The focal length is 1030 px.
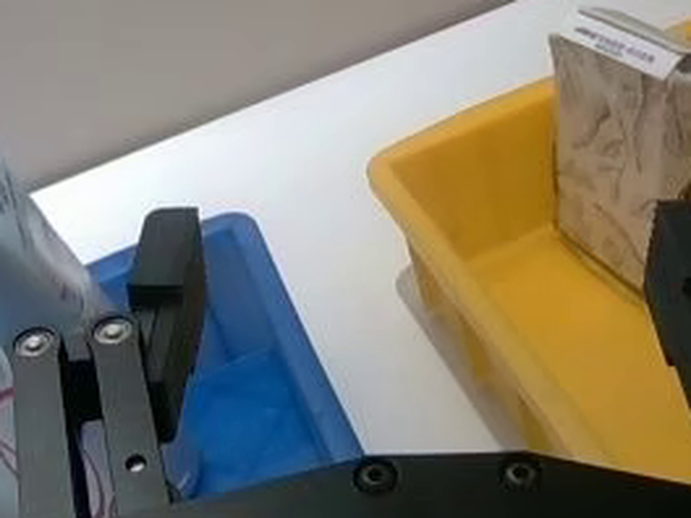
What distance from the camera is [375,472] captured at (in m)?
0.13

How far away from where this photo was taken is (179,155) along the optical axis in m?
0.54

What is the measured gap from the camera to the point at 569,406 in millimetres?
281

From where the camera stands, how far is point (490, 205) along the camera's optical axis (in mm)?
412

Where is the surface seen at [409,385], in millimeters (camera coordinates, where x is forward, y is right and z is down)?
(385, 24, 45)

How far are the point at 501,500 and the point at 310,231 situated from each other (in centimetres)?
34.5

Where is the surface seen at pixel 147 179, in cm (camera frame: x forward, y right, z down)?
(53.0, -10.0, -4.2)

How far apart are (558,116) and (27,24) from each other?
0.27 m

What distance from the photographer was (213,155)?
0.53 m

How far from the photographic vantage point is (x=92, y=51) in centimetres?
52.1

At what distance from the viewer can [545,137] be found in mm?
405

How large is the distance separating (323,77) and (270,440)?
0.26 meters

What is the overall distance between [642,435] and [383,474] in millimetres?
237

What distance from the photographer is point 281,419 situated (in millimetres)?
378

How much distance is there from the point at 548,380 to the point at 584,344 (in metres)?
0.10

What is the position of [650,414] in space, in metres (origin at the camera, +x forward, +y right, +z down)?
(0.351, 0.103, 0.052)

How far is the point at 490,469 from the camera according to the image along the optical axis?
0.13 meters

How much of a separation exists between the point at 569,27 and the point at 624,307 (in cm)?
10.8
